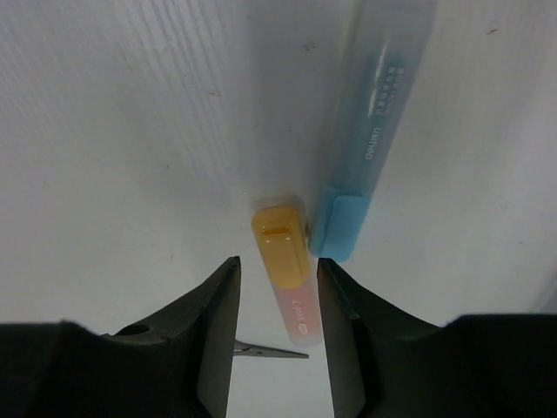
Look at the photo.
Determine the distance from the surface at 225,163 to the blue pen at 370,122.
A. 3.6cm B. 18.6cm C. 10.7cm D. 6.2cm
D
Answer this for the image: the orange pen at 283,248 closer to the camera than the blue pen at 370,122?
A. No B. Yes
A
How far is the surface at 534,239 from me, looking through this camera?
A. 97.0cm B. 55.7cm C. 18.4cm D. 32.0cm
C
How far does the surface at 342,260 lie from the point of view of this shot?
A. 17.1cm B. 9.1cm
A
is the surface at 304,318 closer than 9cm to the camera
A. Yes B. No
B
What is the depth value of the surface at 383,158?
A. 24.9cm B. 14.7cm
B
